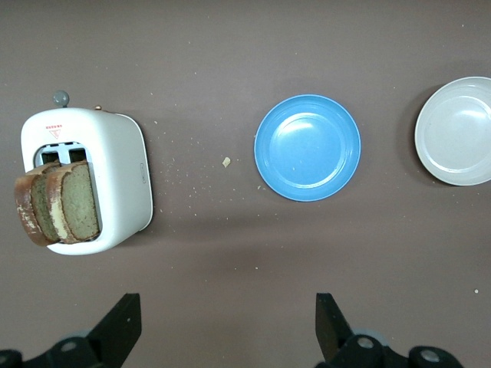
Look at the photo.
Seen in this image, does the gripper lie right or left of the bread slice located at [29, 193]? right
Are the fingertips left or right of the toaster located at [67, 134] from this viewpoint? right
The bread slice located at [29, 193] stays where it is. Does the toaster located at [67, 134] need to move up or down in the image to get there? down
